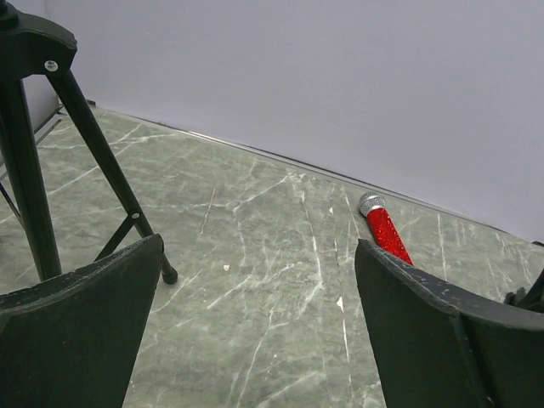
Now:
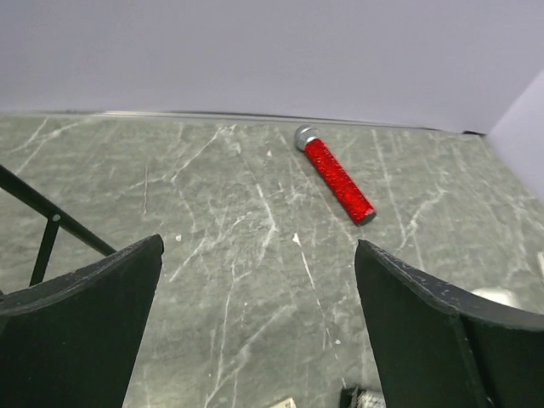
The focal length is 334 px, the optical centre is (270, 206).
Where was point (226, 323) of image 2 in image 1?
[251, 370]
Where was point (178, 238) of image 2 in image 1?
[225, 267]
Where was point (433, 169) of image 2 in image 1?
[495, 272]
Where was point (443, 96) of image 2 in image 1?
[520, 200]
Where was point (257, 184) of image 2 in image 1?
[313, 237]
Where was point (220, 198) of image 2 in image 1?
[275, 240]
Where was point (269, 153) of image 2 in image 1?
[331, 209]
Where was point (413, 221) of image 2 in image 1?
hidden
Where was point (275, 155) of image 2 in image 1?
[337, 213]
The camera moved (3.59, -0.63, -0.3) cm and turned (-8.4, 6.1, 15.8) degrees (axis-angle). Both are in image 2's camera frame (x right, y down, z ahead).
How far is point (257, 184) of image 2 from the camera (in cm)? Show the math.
Match in image 1: (313, 237)
Lens distortion: small
Corrected for the turn = (313, 237) rotated by (8.4, -6.1, -15.8) degrees = (278, 181)
Parallax in x = 278 - 257 = 21 px
Pixels from centre = 278 - 270 = 8 px
Depth = (focal length * move right - pixels from centre * move ahead) / parallax = (334 * 3.59 - 8 * (-0.3)) / 21 = (1199.06 - (-2.4)) / 21 = 1201.46 / 21 = 57.2 cm
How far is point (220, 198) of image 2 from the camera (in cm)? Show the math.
Match in image 1: (275, 240)
Lens distortion: small
Corrected for the turn = (275, 240) rotated by (8.4, -6.1, -15.8) degrees = (242, 194)
Parallax in x = 242 - 220 = 22 px
Pixels from centre = 242 - 270 = -28 px
Depth = (focal length * move right - pixels from centre * move ahead) / parallax = (334 * 3.59 - (-28) * (-0.3)) / 22 = (1199.06 - 8.4) / 22 = 1190.66 / 22 = 54.1 cm
